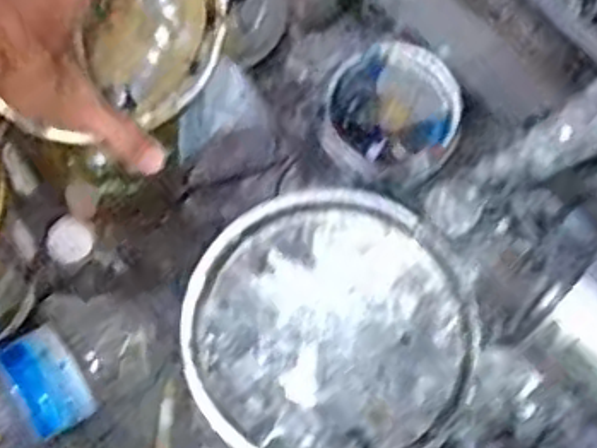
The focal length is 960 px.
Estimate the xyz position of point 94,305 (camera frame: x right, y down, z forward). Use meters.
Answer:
(-0.150, 0.060, 0.698)

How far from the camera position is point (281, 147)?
2.499 feet

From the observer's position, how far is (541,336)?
0.680 metres

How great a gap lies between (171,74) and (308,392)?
0.208 m

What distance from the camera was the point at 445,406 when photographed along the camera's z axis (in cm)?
52.2

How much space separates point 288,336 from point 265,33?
1.109ft

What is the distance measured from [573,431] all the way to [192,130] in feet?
1.179

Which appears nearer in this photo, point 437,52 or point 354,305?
point 354,305

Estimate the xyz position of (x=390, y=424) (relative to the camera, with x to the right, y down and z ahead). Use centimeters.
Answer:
(5.0, 10.8, 51.6)

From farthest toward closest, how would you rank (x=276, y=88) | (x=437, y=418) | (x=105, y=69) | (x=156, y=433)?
(x=276, y=88) → (x=156, y=433) → (x=105, y=69) → (x=437, y=418)

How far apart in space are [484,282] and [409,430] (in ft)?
0.894

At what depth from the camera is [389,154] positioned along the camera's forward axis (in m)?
0.672

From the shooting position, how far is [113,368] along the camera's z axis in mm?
694

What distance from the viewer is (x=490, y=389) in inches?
28.72

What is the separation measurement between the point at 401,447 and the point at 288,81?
0.388m

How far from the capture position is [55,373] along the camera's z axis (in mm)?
638

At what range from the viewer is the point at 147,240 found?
2.427 feet

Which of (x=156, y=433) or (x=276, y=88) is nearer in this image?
(x=156, y=433)

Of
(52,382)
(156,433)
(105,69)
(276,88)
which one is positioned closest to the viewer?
(105,69)

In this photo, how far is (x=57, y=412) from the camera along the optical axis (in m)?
0.641

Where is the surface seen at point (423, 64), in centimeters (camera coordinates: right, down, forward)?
(8.4, -10.8, 67.8)

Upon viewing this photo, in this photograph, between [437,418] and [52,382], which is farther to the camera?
[52,382]

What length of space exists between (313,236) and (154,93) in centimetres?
13.1
